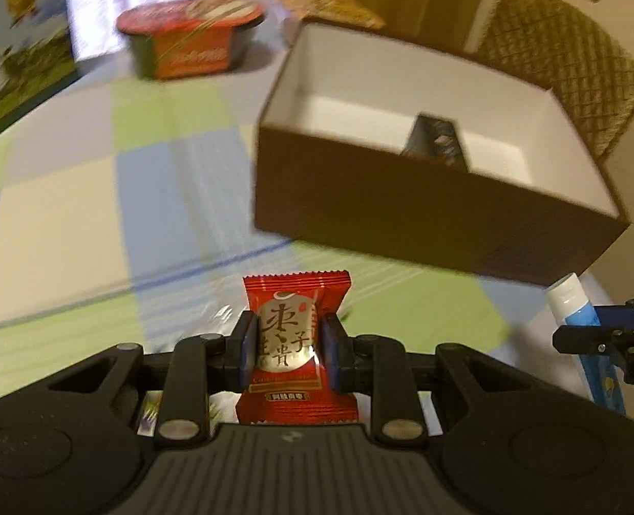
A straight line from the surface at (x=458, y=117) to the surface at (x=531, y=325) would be 29.5cm long.
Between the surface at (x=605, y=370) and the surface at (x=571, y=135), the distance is 29.7cm.
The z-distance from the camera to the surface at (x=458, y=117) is 47.3cm.
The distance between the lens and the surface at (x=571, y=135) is 36.4cm.
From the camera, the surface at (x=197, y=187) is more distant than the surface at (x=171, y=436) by 30.3cm.
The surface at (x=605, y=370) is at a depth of 19.6cm.
